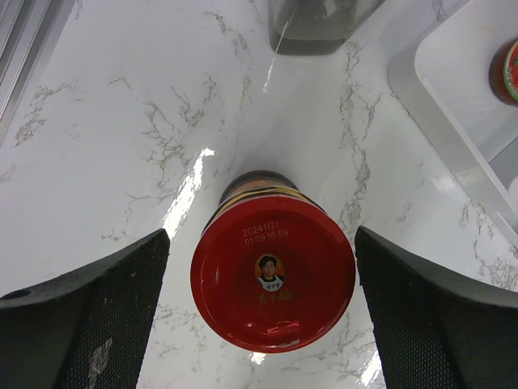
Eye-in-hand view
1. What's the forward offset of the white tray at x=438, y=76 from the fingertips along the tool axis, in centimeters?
Approx. 14.6 cm
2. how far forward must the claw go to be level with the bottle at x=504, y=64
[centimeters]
Approx. 13.9 cm
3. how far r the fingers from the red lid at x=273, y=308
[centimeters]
Approx. 3.6 cm
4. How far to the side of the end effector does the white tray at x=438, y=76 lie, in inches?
Right 5.4 in
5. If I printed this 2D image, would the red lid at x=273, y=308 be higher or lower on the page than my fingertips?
Lower
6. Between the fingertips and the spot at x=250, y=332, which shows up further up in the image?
The fingertips
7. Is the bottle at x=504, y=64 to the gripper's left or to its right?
Right
